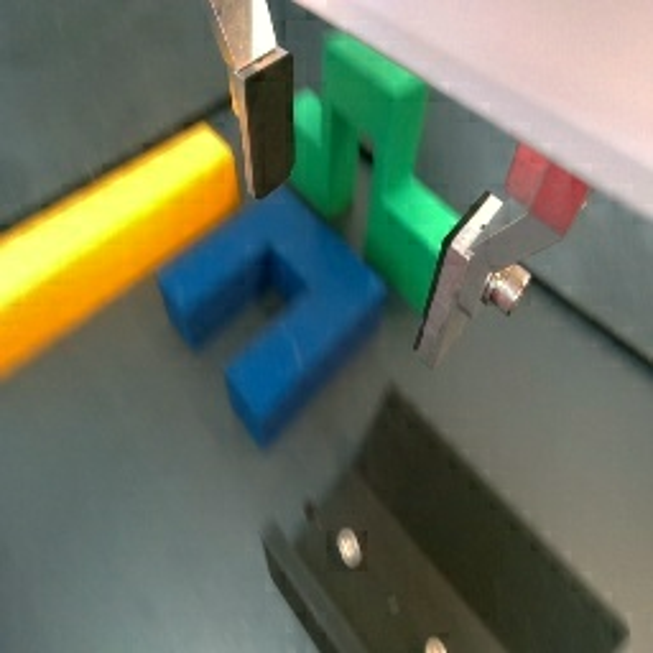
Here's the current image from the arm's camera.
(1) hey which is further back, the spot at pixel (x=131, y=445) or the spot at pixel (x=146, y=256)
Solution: the spot at pixel (x=146, y=256)
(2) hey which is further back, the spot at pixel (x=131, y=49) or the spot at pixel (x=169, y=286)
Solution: the spot at pixel (x=131, y=49)
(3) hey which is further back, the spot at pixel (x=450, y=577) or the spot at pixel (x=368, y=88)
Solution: the spot at pixel (x=368, y=88)
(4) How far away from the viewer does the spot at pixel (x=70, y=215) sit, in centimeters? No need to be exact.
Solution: 25 cm
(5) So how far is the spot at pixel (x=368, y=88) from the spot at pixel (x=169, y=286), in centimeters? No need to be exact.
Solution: 15 cm
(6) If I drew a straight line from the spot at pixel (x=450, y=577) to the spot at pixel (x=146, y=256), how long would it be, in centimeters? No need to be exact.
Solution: 24 cm
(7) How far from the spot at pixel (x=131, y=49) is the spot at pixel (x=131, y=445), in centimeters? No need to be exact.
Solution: 25 cm
